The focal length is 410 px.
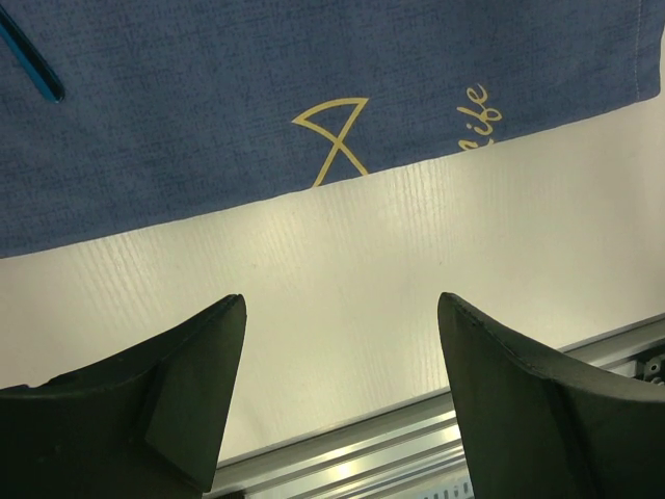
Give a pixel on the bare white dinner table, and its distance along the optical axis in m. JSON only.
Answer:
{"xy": [364, 260], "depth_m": 0.304}

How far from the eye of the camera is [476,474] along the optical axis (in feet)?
0.351

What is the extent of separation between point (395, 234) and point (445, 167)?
0.059 m

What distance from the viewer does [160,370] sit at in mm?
81

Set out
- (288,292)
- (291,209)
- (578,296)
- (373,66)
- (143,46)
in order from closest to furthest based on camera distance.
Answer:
(143,46)
(373,66)
(291,209)
(288,292)
(578,296)

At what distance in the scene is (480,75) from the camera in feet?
0.882

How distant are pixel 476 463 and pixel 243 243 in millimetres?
209

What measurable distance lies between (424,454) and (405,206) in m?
0.255

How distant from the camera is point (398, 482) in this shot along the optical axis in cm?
40.1

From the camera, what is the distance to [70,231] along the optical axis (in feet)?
0.803

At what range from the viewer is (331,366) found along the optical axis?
1.096ft

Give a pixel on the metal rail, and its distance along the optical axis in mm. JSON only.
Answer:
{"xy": [416, 446], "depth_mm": 387}

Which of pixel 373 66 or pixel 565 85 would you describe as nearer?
pixel 373 66

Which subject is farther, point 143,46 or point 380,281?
point 380,281

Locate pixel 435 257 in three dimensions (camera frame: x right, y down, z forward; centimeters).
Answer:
(7.6, 0.5, 31.7)

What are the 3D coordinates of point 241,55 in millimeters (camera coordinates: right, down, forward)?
(-56, -113, 234)

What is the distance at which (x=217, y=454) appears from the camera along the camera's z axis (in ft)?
0.384

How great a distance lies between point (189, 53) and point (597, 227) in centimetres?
33.7

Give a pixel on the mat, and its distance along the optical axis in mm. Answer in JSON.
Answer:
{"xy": [208, 103], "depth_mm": 240}

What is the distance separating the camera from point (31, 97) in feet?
0.718
